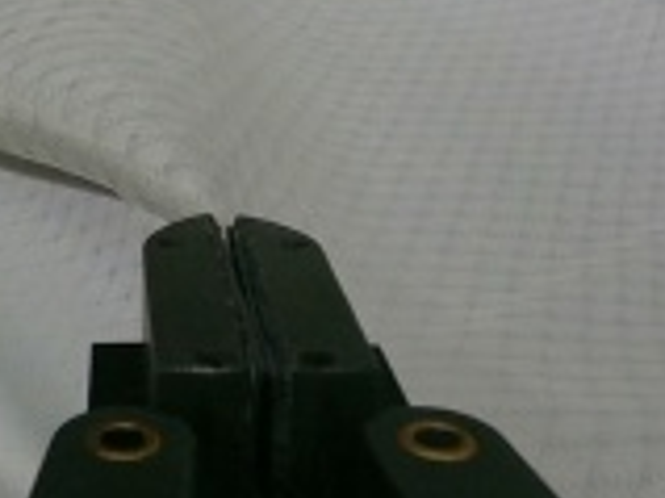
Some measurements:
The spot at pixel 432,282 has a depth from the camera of 0.21 meters.
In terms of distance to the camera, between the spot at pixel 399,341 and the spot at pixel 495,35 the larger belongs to the spot at pixel 495,35.
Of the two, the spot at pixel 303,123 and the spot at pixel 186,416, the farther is the spot at pixel 303,123.
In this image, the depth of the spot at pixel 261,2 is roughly 0.25 meters.
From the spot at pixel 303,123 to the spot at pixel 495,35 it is 0.06 meters.
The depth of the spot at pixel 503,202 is 0.23 meters.
